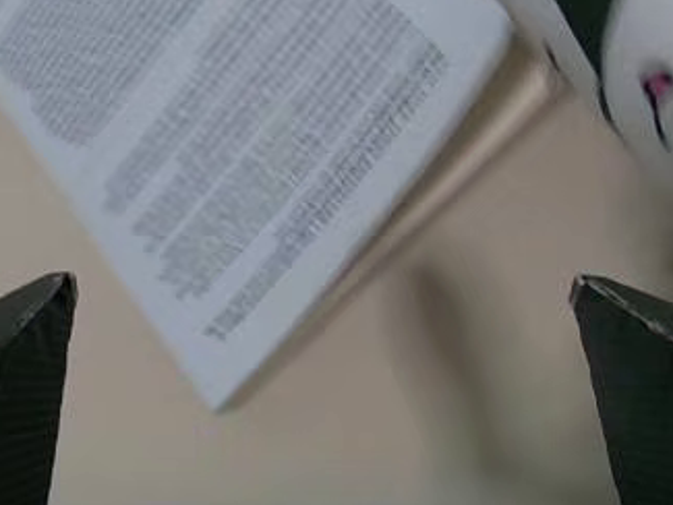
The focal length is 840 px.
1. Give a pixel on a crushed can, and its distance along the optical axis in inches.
Not found
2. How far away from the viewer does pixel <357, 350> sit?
About 8.4 inches
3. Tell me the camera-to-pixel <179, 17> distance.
About 9.3 inches
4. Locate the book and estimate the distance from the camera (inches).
<228, 69>, 9.1 inches
